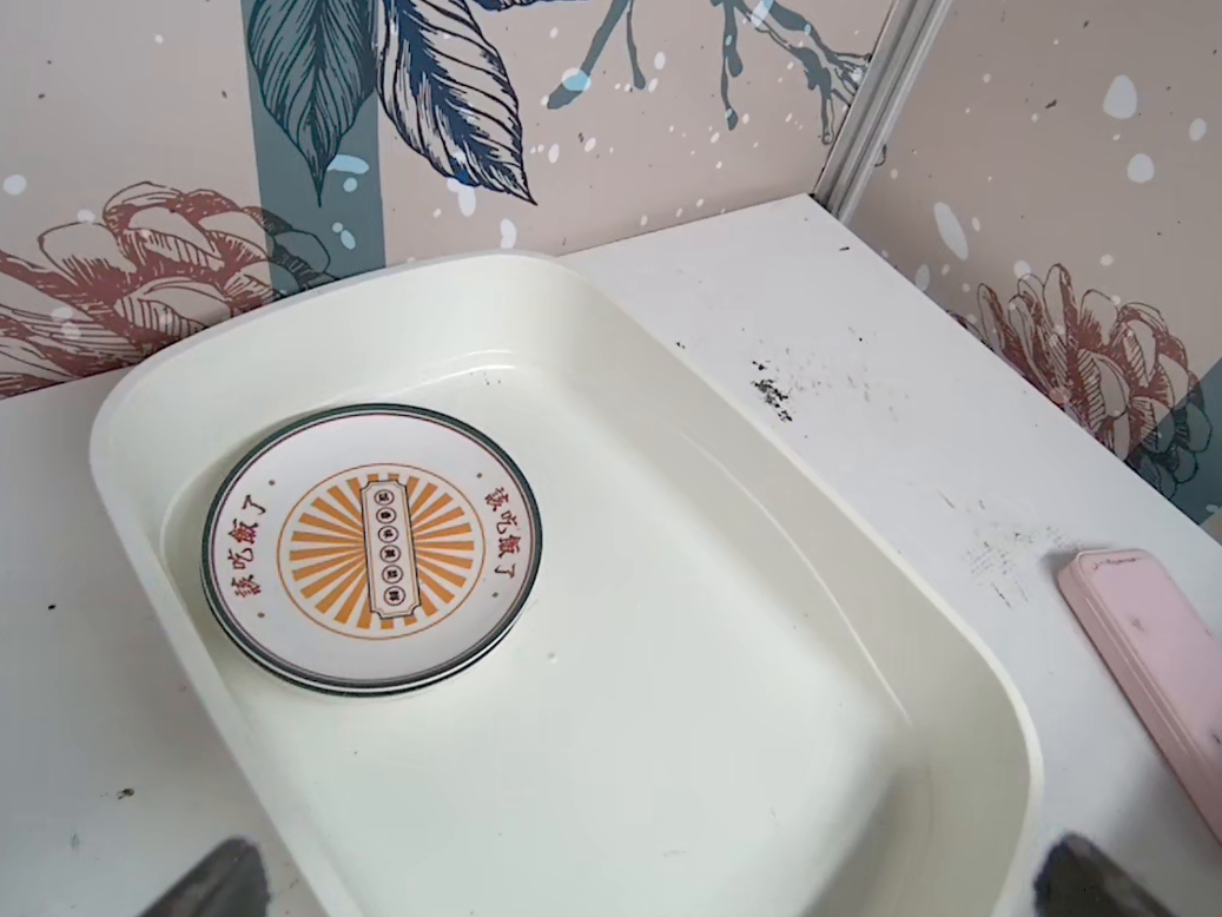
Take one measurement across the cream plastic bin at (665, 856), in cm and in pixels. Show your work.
Physical size ≈ 33.1 cm
Opposite edges: (307, 882), (867, 529)
Size in the image = √((867 - 307)² + (882 - 529)²) = 662 px
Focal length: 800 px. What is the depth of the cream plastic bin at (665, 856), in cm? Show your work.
Depth = focal length · physical size / size in the image = 800 · 33.1 / 662 = 40.0 cm
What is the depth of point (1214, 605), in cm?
65.1
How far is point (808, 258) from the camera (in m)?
0.846
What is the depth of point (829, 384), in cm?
71.0
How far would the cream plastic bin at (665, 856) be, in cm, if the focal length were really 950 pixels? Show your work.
Depth = focal length · physical size / size in the image = 950 · 33.1 / 662 = 47.5 cm
